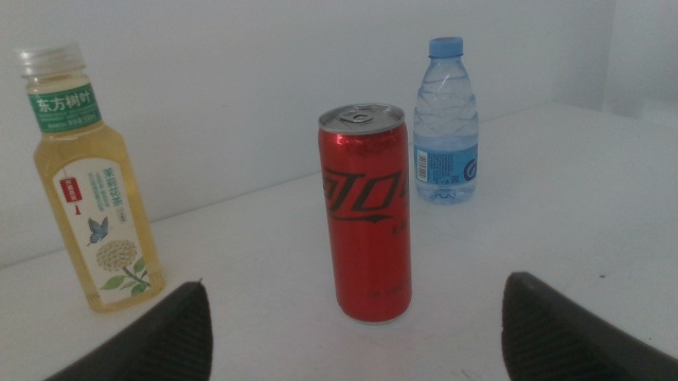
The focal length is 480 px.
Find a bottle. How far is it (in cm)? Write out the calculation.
Location: (81, 158)
Opposite edges: (44, 48), (130, 304)
Size in pixels = √((130 - 44)² + (304 - 48)²) = 270 px
Actual size ≈ 20.2 cm
Distance = focal length × actual size / size in pixels = 480 × 20.2 / 270 = 35.9 cm
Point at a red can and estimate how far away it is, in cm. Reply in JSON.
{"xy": [363, 130], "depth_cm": 27.4}
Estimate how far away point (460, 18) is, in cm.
64.3
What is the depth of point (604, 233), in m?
0.44
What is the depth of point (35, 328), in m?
0.38
